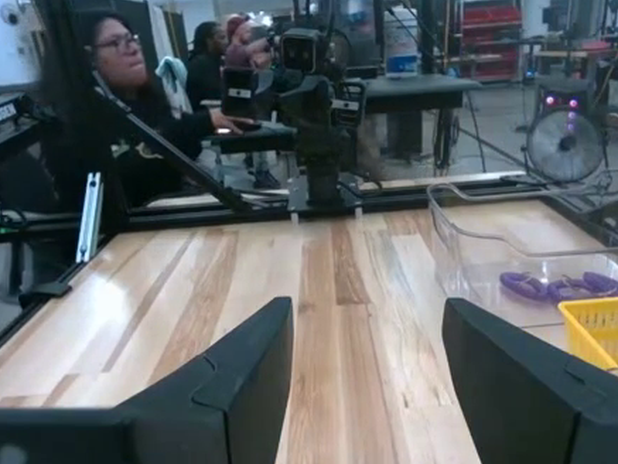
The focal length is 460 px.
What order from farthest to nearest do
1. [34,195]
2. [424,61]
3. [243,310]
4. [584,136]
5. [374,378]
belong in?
[584,136]
[424,61]
[34,195]
[243,310]
[374,378]

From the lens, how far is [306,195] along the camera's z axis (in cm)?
80.4

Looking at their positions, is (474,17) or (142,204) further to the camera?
(474,17)

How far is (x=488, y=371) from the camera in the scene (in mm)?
81

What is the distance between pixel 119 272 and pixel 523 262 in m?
0.519

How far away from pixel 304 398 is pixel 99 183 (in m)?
0.537

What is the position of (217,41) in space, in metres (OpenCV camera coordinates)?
(-0.581, -1.208, 2.938)

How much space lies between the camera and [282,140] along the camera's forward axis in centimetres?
121.0

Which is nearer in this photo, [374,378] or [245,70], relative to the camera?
[374,378]

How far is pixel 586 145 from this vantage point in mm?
3049

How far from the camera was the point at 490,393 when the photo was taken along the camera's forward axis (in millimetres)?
81

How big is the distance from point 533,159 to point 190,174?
119.38 inches

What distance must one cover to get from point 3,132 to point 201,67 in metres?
2.362

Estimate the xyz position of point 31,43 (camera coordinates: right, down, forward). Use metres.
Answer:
(-2.126, -1.449, 3.586)

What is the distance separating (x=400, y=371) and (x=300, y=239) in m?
0.327

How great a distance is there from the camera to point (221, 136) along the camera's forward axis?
1.204m

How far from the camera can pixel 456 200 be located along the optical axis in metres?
0.770

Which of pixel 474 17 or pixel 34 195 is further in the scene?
pixel 474 17

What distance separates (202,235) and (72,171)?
0.895 feet

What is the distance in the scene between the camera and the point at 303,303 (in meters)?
0.524

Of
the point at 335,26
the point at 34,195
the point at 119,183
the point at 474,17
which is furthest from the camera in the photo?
the point at 474,17

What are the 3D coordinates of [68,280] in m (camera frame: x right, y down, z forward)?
(-0.328, 0.067, 0.636)

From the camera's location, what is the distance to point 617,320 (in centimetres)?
37.2
